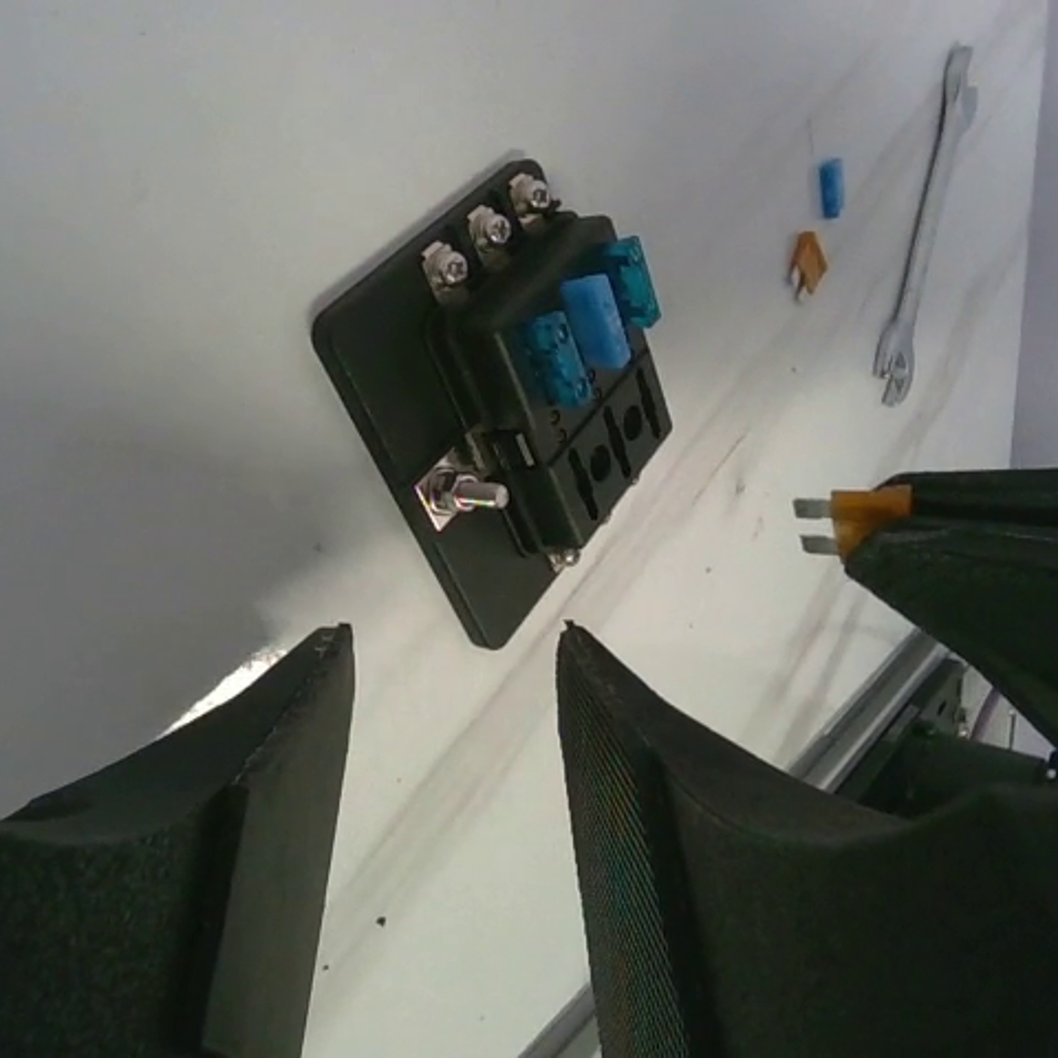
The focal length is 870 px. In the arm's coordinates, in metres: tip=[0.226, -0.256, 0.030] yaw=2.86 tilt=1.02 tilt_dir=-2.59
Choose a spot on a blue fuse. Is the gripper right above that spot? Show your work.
Blue fuse: pixel (589, 298)
Spot straight below the gripper: (335, 612)
Gap right in the picture ≈ 0.045 m
Gap up in the picture ≈ 0.059 m
Picture right, in the arm's axes = (cos(yaw), sin(yaw)) = (cos(2.86), sin(2.86)) = (-0.961, 0.278)
Picture up, in the arm's axes = (-sin(yaw), cos(yaw)) = (-0.278, -0.961)
Move = gap right · picture right + gap up · picture up = 0.045 · (-0.961, 0.278) + 0.059 · (-0.278, -0.961) = (-0.060, -0.044) m
New position = tip + move = (0.226, -0.256) + (-0.060, -0.044) = (0.166, -0.300) m
Length of the move = √((-0.060)² + (-0.044)²) = 0.074 m
Lined up (within 0.02 m)? 0.074 ≥ 0.02, so no
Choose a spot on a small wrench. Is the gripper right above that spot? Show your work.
Small wrench: pixel (962, 98)
Spot straight below the gripper: (335, 612)
Gap right in the picture ≈ 0.365 m
Gap up in the picture ≈ 0.165 m
Picture right, in the arm's axes = (cos(yaw), sin(yaw)) = (cos(2.86), sin(2.86)) = (-0.961, 0.278)
Picture up, in the arm's axes = (-sin(yaw), cos(yaw)) = (-0.278, -0.961)
Move = gap right · picture right + gap up · picture up = 0.365 · (-0.961, 0.278) + 0.165 · (-0.278, -0.961) = (-0.397, -0.057) m
New position = tip + move = (0.226, -0.256) + (-0.397, -0.057) = (-0.171, -0.313) m
Length of the move = √((-0.397)² + (-0.057)²) = 0.401 m
Lined up (within 0.02 m)? 0.401 ≥ 0.02, so no
